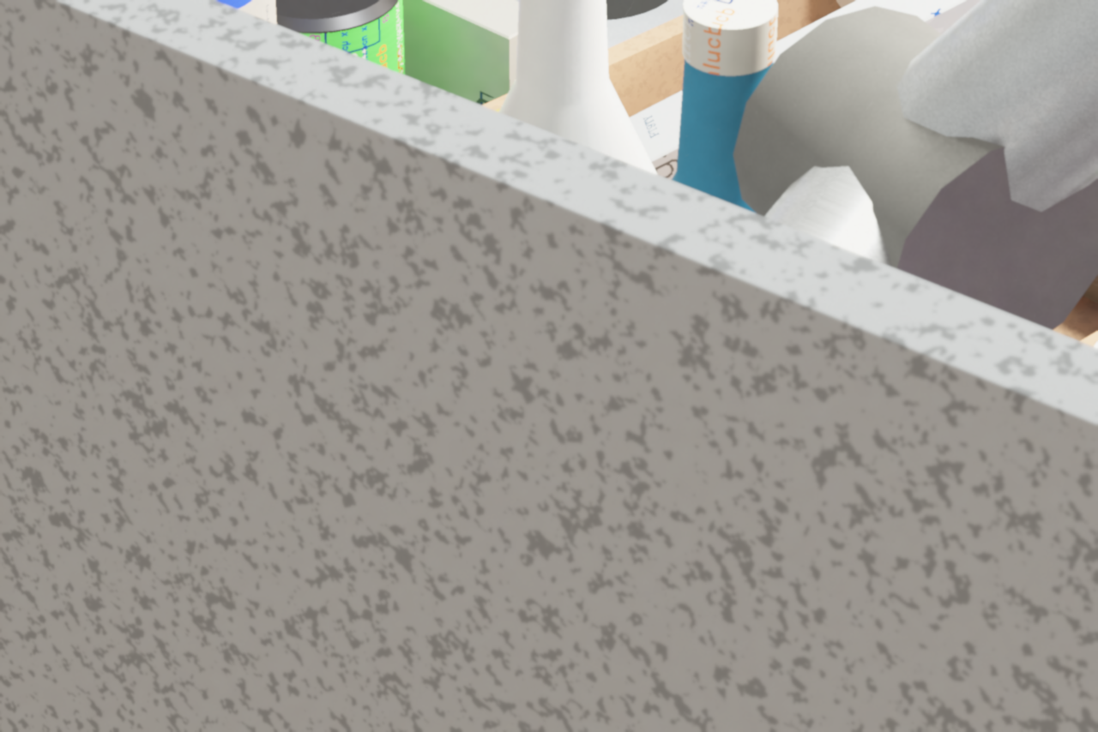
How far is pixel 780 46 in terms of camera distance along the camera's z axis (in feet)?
4.362

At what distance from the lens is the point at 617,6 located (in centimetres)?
164.7

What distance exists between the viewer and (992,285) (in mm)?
992

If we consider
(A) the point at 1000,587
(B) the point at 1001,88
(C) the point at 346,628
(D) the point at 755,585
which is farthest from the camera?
(B) the point at 1001,88

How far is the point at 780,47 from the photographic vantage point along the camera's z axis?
4.360 feet

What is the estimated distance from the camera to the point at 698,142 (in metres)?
1.075

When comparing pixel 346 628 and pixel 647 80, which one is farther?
pixel 647 80

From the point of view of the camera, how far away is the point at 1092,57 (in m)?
0.938

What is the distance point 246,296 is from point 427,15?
2.638 feet

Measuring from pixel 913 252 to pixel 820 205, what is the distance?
0.032 meters

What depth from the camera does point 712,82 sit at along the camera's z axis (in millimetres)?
1061

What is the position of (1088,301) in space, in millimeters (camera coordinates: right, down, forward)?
(234, -28, 1446)

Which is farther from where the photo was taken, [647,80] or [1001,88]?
[647,80]

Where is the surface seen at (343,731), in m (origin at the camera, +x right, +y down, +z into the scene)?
(-0.047, 0.084, 0.764)

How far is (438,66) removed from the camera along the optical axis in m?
1.511

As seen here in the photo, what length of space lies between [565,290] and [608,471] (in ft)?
0.134

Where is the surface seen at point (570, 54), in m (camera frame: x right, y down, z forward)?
(0.007, -0.105, 1.122)

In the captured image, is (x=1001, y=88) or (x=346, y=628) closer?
(x=346, y=628)

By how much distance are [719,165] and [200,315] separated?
38.1 centimetres

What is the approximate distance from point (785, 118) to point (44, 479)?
0.310m

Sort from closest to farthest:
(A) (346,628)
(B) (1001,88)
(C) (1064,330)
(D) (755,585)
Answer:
1. (D) (755,585)
2. (A) (346,628)
3. (B) (1001,88)
4. (C) (1064,330)

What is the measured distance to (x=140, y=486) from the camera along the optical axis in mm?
767

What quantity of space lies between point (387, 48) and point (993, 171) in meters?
0.534
